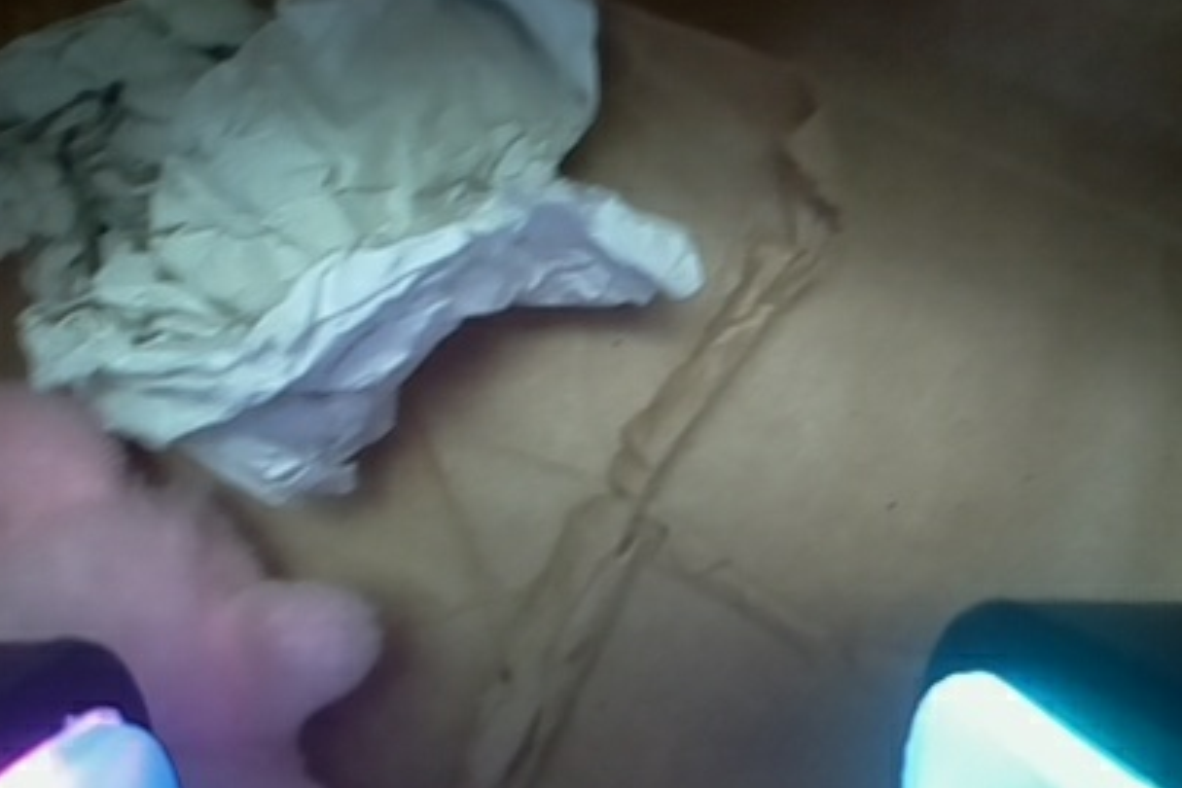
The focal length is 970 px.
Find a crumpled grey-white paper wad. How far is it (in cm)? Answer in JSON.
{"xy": [293, 176], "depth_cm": 8.1}
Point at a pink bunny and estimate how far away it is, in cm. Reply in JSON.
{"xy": [161, 585], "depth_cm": 9.7}
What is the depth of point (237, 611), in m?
0.096
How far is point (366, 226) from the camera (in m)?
0.081
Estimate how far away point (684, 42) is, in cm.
10.2
